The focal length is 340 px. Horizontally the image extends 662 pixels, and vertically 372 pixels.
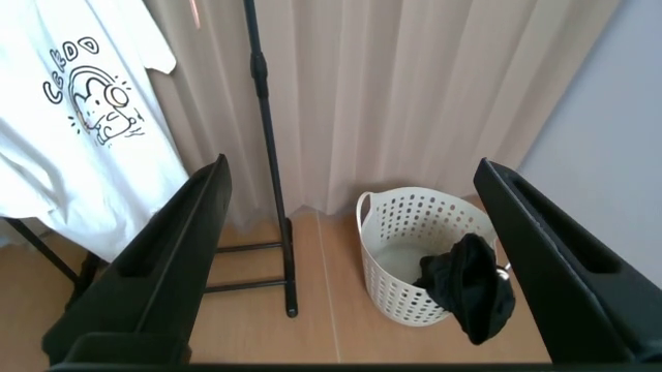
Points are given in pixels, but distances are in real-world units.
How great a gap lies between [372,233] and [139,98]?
80.7 cm

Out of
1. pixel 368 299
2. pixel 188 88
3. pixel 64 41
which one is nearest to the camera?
pixel 64 41

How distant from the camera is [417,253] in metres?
1.36

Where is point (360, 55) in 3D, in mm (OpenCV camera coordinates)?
(87, -364, 915)

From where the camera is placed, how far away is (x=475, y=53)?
96.9 centimetres

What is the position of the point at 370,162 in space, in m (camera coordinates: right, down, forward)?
(0.158, -0.092, 1.254)

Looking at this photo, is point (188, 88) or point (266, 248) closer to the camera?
point (188, 88)

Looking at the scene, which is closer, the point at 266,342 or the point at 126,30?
the point at 126,30

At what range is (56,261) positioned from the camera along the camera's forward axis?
123.6 centimetres

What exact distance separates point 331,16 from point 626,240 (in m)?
1.09

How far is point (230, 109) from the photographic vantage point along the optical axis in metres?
1.03

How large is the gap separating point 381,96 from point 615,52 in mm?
700

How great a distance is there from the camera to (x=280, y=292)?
123.5 cm

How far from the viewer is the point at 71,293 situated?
120.5cm

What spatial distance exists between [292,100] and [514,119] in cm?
83.0

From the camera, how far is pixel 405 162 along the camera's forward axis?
1299mm

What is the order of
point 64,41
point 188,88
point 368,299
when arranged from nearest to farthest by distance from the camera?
point 64,41, point 188,88, point 368,299

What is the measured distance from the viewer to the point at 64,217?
0.70m

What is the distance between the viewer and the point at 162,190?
3.120ft

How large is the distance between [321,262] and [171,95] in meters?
0.80

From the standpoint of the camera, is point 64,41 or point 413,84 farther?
point 413,84

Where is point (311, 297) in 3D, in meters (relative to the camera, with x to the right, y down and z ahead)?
(-0.063, 0.406, 1.227)

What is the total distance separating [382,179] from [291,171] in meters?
0.36
